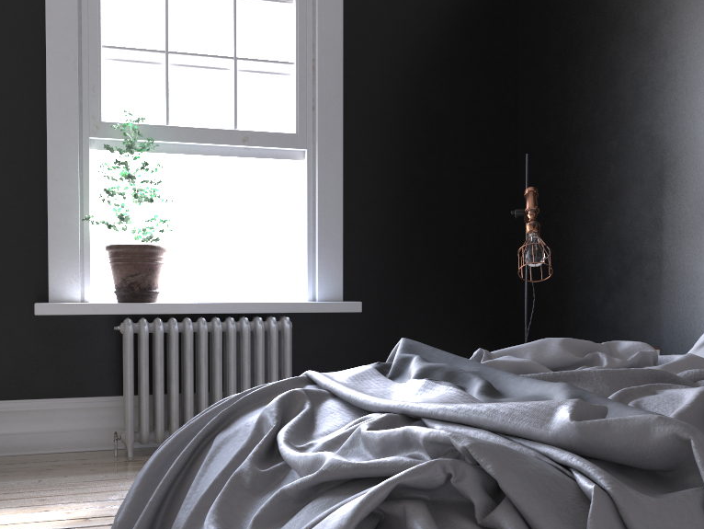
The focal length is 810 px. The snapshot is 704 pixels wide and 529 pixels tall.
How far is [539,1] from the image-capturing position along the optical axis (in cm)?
580

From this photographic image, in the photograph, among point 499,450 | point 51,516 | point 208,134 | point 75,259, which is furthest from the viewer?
point 208,134

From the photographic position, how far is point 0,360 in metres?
4.77

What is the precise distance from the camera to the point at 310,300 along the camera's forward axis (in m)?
5.33

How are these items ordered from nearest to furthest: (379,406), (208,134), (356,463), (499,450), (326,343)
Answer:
(499,450) < (356,463) < (379,406) < (208,134) < (326,343)

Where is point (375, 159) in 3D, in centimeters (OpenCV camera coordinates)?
(16, -71, 564)

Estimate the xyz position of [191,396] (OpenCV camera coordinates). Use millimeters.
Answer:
(-952, 785, 4773)

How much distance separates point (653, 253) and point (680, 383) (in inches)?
91.6

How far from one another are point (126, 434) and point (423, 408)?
10.7 ft

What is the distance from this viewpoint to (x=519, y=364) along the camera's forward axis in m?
2.73

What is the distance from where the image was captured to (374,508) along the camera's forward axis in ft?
4.39

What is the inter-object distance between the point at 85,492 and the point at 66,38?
265 cm

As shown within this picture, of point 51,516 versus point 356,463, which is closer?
point 356,463

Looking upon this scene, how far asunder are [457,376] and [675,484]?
3.16ft

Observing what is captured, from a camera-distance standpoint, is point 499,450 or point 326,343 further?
point 326,343

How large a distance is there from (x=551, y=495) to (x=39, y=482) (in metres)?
3.45

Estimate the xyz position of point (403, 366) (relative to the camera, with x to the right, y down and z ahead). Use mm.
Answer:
(162, 325, 2588)

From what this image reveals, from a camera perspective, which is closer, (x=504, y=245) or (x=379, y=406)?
(x=379, y=406)

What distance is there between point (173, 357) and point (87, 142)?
4.56ft

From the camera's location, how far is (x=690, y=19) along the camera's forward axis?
4.44 meters

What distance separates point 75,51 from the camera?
15.9 feet

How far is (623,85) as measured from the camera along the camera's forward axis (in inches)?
194

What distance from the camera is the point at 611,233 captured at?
197 inches
